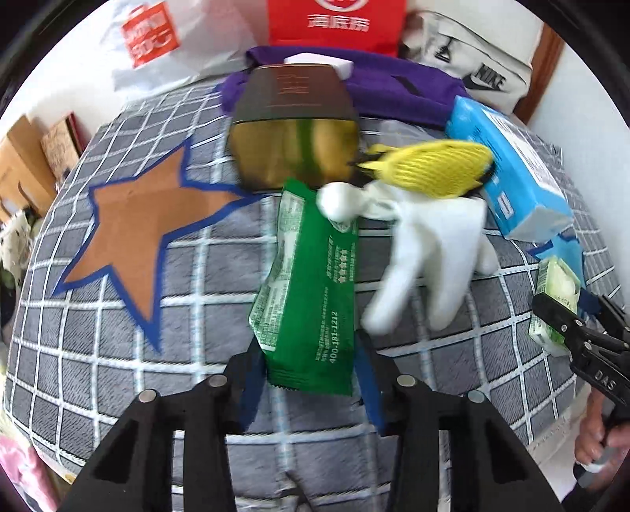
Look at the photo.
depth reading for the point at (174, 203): 16 cm
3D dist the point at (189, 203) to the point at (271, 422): 15 cm
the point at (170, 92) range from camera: 24 cm
